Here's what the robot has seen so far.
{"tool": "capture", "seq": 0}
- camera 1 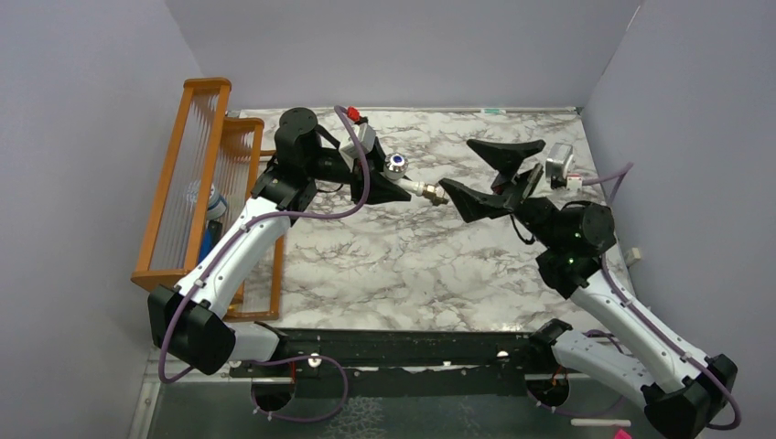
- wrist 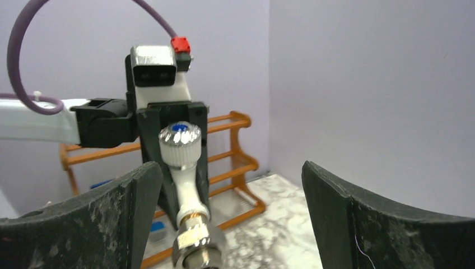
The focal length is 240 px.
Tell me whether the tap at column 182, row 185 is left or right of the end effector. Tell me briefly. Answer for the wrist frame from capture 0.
That's left.
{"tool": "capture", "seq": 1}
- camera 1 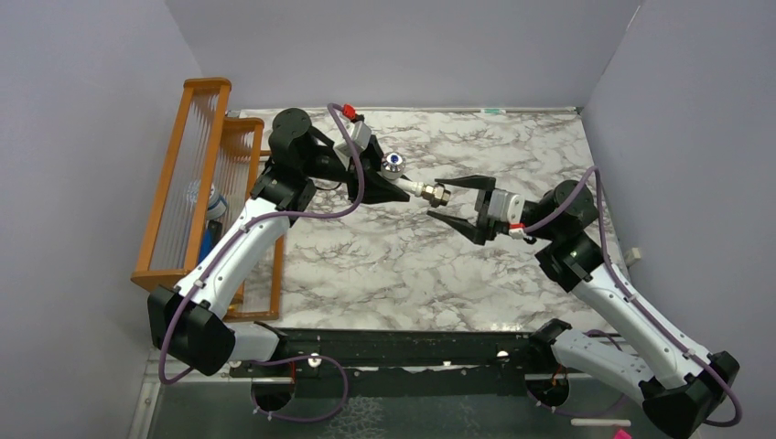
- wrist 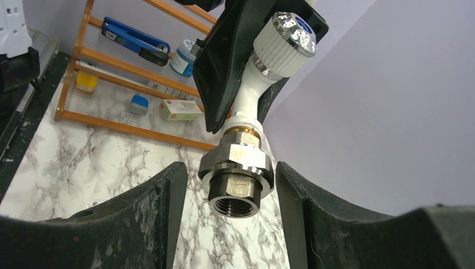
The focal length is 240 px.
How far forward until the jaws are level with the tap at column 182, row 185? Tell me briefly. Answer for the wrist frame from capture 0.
3.2 centimetres from the fingertips.
